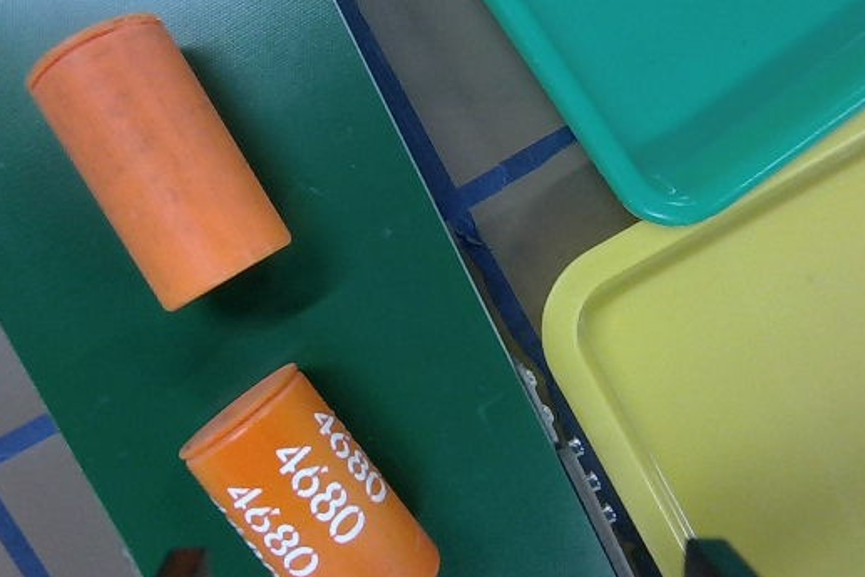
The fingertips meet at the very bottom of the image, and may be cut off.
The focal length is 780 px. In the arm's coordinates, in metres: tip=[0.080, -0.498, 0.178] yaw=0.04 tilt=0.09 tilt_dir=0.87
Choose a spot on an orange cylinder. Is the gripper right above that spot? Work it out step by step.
Orange cylinder: pixel (275, 460)
Spot straight below the gripper: (400, 433)
Offset right in the picture ≈ -0.041 m
Offset up in the picture ≈ 0.002 m
Picture right, in the arm's axes = (cos(yaw), sin(yaw)) = (cos(0.04), sin(0.04)) = (0.999, 0.040)
Picture up, in the arm's axes = (-sin(yaw), cos(yaw)) = (-0.040, 0.999)
Move = offset right · picture right + offset up · picture up = -0.041 · (0.999, 0.040) + 0.002 · (-0.040, 0.999) = (-0.041, 0.000) m
New position = tip + move = (0.080, -0.498) + (-0.041, 0.000) = (0.039, -0.498) m
Distance to move = √((-0.041)² + 0.000²) = 0.041 m
Lined up (within 0.02 m)? 0.041 ≥ 0.02, so no
